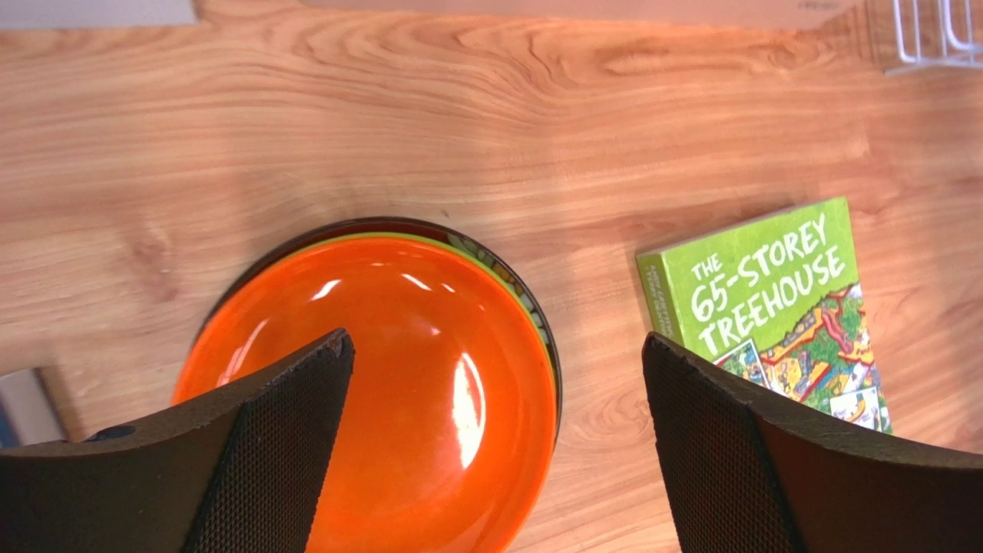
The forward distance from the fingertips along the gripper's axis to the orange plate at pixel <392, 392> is two centimetres.
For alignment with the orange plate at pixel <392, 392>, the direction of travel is left.
